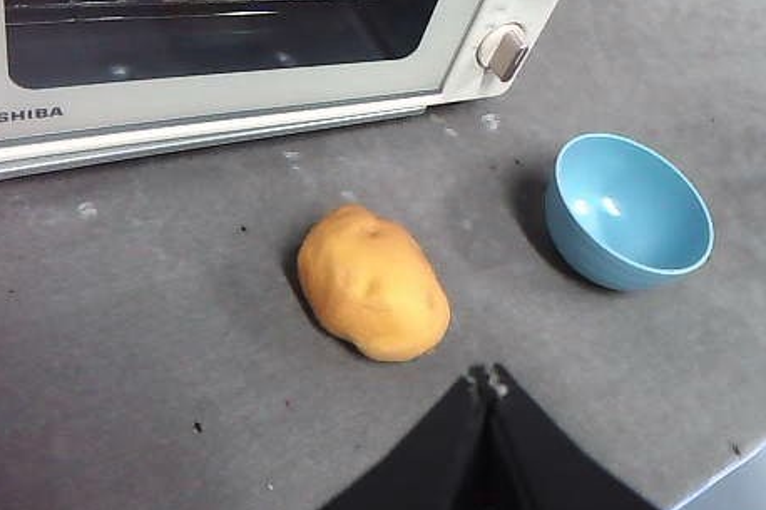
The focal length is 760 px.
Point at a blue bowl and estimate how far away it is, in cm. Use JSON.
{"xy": [628, 211], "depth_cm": 56.2}
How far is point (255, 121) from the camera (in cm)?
45.0
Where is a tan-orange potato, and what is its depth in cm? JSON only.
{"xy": [375, 281], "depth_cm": 39.5}
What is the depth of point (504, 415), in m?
0.108
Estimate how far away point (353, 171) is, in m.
0.503
